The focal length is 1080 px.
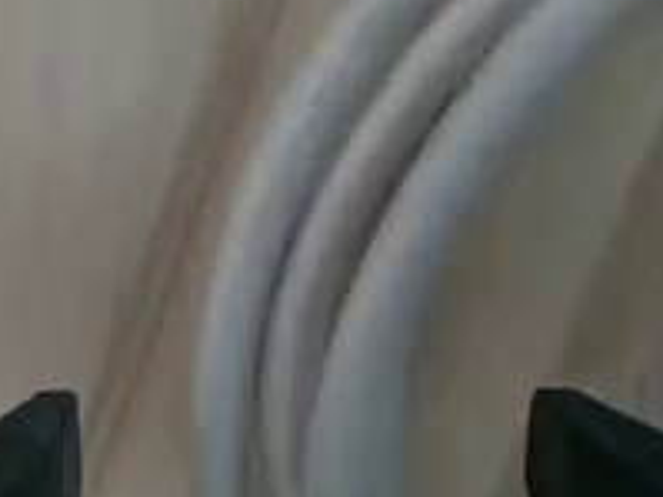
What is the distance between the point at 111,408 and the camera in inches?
4.82

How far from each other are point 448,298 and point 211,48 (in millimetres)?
38

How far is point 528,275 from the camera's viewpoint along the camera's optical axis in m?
0.122

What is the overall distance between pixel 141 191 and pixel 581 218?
4.8 cm

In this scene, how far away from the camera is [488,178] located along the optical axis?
0.115 metres

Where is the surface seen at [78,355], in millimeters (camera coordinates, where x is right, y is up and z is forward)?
(-29, -12, 121)

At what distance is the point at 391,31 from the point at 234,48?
17 mm

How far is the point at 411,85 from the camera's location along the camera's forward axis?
11.3 cm

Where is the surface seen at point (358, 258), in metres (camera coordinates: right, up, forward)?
(0.002, -0.001, 0.117)

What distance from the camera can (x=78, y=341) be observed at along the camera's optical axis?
0.121 meters

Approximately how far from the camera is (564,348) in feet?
0.405

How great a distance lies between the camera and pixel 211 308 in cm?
11.7

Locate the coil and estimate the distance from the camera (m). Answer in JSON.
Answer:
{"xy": [461, 295], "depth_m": 0.122}

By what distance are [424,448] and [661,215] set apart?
0.036 meters

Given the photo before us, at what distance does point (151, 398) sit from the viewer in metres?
0.122
